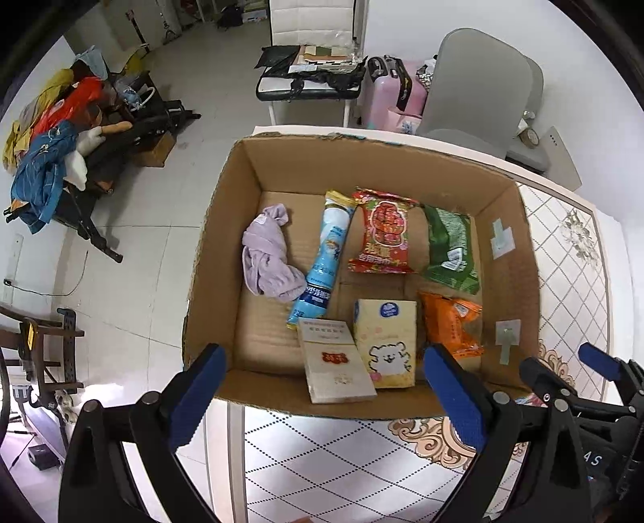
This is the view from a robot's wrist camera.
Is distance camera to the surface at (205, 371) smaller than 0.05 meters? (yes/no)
No
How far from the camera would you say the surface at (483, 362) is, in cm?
It's roughly 26.0 centimeters from the lens.
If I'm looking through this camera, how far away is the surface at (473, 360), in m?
Roughly 0.267 meters from the viewpoint.
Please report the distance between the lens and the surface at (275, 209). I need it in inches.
11.0 inches or so.
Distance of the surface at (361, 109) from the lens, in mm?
Looks like 1093 millimeters.
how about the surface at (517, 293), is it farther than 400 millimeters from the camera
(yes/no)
No
